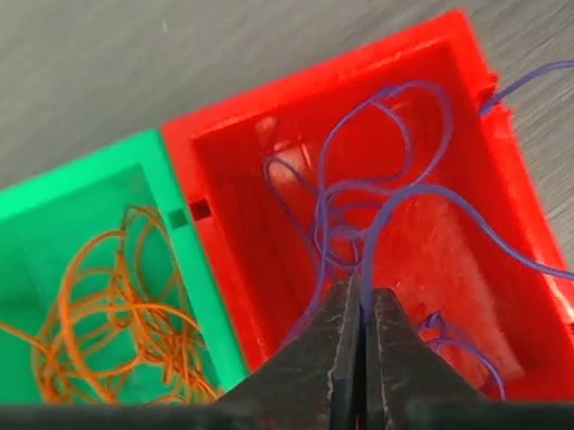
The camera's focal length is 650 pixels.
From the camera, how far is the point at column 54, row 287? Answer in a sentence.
The depth is 32.2 centimetres.

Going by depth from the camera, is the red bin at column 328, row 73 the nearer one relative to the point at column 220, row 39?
yes

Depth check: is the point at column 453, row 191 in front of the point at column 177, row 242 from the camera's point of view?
no

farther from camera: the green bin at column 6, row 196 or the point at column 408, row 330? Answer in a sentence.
That's the green bin at column 6, row 196.

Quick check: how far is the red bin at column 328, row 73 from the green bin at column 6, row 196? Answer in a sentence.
They're about 12.8 centimetres apart.

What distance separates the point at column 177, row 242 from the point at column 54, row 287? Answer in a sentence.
That's roughly 11.0 centimetres.

